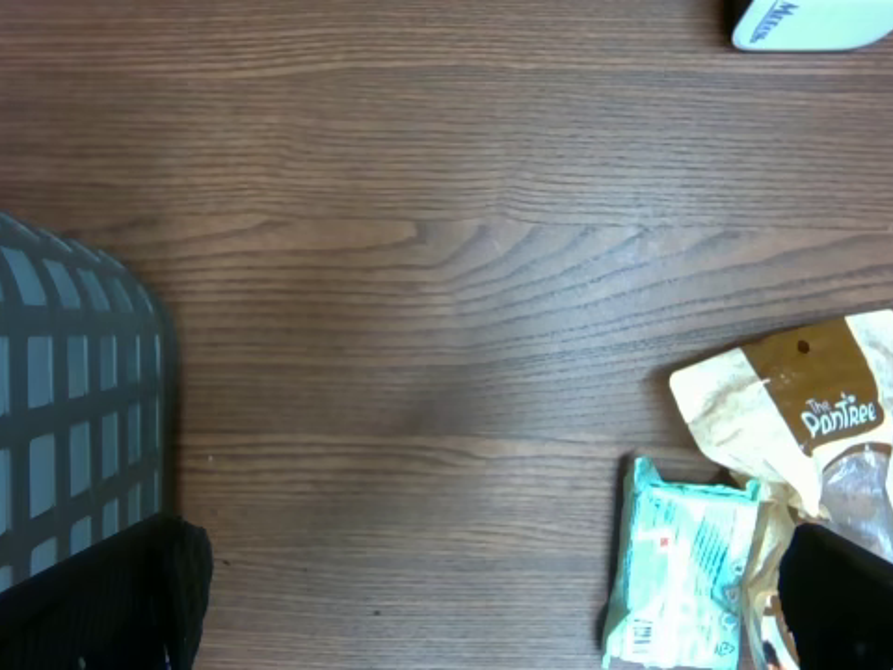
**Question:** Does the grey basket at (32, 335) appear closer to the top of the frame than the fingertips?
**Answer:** Yes.

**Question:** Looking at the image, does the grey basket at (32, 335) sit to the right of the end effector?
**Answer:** no

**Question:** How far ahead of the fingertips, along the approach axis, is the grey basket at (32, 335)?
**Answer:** I'd say 10.6 centimetres.

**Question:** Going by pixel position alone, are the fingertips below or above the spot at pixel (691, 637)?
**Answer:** In the photo, the fingertips are above the spot at pixel (691, 637).

